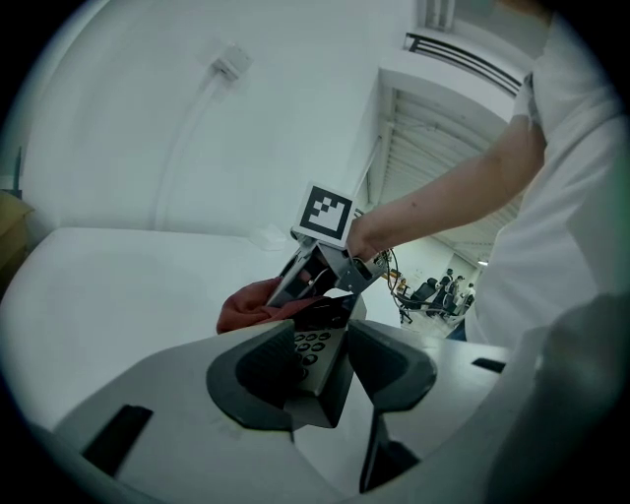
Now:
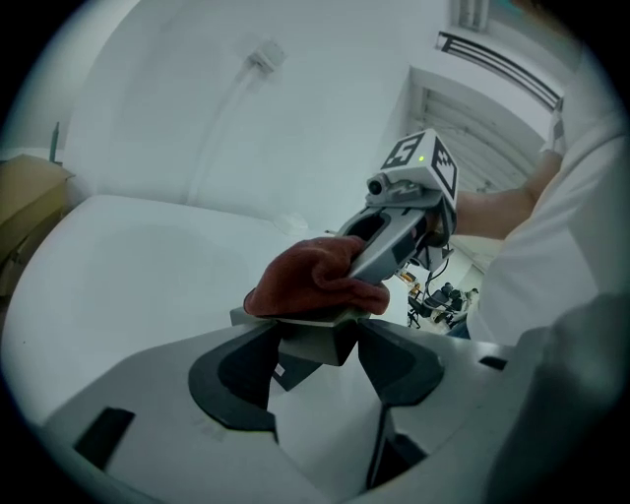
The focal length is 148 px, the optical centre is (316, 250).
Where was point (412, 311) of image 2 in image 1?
[402, 306]
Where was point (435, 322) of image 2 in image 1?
[427, 315]
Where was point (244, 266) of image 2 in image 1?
[217, 295]
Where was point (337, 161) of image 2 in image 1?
[310, 168]
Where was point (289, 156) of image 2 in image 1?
[260, 166]
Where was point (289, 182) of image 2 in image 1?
[263, 194]
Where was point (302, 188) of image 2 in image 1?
[277, 199]
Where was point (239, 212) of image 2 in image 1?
[212, 230]
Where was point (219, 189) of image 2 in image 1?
[187, 208]
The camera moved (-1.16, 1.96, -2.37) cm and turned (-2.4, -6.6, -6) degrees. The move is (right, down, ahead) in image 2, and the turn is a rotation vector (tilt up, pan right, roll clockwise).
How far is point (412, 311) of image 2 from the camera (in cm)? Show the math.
Same point in image 1: (402, 306)
Lens distortion: too large to triangulate
Depth: about 248.8 cm
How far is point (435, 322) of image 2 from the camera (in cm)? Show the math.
Same point in image 1: (427, 315)
Lens distortion: too large to triangulate
Depth: about 254.0 cm
